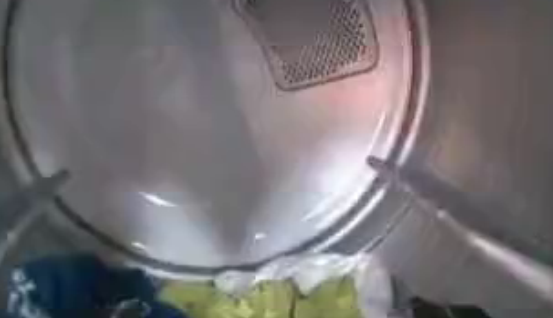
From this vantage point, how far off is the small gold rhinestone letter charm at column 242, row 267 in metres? no small gold rhinestone letter charm visible
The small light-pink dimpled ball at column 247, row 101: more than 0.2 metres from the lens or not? not in the image
